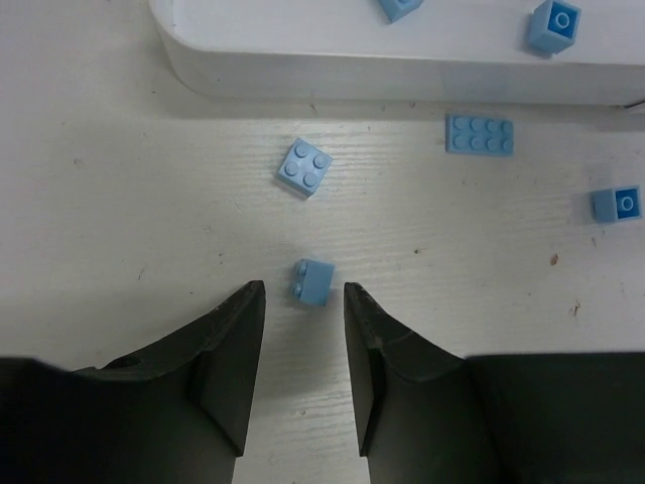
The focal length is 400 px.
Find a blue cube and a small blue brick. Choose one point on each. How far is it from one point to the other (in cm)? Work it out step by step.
Blue cube: pixel (615, 204), depth ≈ 17.7 cm
Small blue brick: pixel (487, 136), depth ≈ 17.2 cm
Difference in the image plane ≈ 6.7 cm
Depth difference = 17.7 − 17.2 = 0.5 cm
Distance = √(difference in the image plane² + depth difference²) = √(6.7² + 0.5²) = 6.7 cm
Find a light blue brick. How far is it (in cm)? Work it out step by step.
Pixel: (305, 165)
Edges: (292, 188), (315, 148)
Apparent size = √((315 − 292)² + (188 − 148)²) = 46 px
Real size ≈ 1.7 cm
Distance from the camera = focal length × real size ÷ apparent size = 400 × 1.7 ÷ 46 = 14.8 cm
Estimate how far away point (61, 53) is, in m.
0.137
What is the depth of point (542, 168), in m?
0.181
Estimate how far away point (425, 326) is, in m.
0.169
